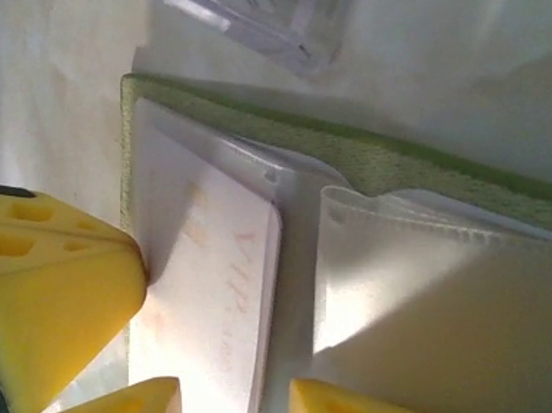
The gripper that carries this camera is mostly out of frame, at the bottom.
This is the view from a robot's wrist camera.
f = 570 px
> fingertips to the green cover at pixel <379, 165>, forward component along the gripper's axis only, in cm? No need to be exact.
1 cm
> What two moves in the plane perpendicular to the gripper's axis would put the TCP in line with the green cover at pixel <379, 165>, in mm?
Right 22 mm, then up 39 mm
